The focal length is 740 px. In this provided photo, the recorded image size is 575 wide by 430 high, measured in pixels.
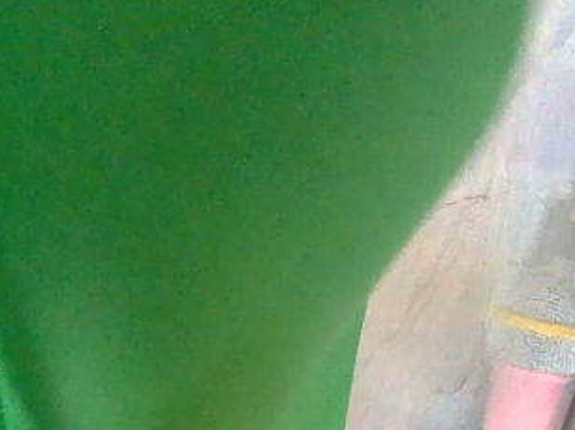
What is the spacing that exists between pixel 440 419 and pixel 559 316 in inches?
4.03

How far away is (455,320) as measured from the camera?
0.533ft

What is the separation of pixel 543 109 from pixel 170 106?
124 mm

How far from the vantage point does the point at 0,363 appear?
0.06 m

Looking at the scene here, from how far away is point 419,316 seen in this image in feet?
0.47

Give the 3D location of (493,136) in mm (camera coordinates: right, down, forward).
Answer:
(39, -15, 147)

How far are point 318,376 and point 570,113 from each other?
4.82 inches

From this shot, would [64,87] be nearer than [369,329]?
Yes

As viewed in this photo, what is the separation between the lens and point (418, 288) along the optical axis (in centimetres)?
13.8

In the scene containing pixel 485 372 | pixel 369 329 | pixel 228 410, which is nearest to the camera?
pixel 228 410

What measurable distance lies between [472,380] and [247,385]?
0.402ft

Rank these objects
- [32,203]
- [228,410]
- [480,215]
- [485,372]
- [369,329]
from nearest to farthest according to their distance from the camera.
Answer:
[32,203], [228,410], [369,329], [480,215], [485,372]

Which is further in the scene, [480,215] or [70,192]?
[480,215]

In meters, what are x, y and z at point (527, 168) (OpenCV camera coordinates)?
(0.054, -0.010, 0.173)

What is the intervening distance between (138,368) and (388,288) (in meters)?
0.06

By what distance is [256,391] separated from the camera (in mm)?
85

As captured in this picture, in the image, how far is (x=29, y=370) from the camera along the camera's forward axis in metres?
0.06

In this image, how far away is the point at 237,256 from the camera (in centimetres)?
7.6

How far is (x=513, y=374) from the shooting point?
23.1 centimetres

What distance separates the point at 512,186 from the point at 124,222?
12.1 cm

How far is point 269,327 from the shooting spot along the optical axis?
84mm

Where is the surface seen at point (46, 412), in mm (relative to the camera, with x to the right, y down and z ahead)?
(-22, 18, 64)

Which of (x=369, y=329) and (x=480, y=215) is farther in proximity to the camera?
(x=480, y=215)
